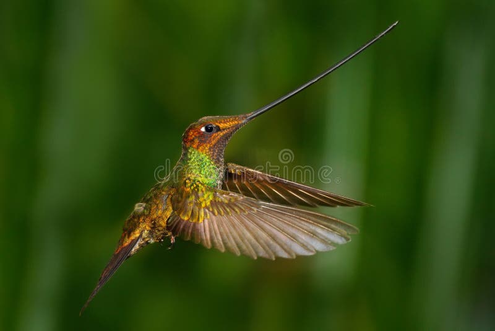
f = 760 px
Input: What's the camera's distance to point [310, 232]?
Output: around 13.2 inches
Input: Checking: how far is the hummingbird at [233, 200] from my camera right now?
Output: around 13.8 inches
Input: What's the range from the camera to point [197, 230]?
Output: around 13.7 inches
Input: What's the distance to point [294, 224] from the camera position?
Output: around 13.2 inches
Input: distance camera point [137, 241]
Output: around 13.9 inches
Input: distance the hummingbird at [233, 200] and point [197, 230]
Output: around 0.9 inches
